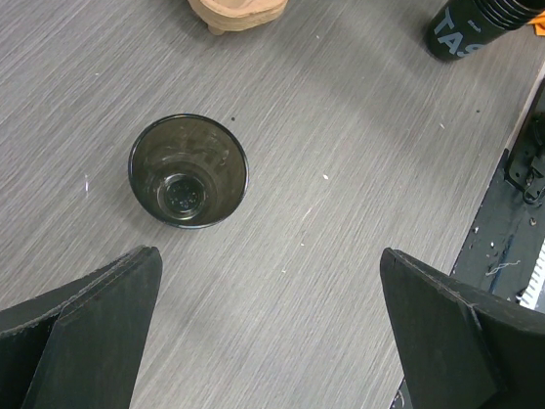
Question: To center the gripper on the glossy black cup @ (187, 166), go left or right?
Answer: Left, no doubt.

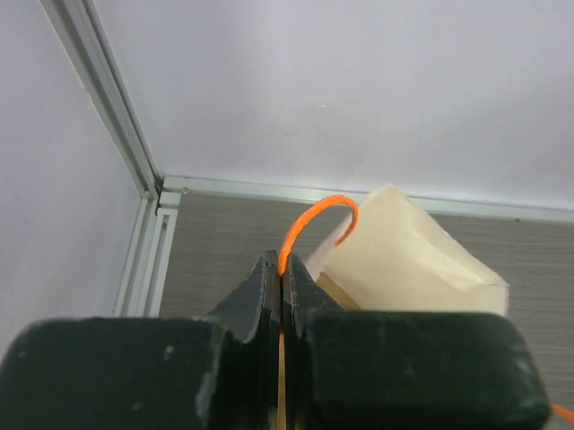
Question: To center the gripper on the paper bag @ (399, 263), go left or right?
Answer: Right, no doubt.

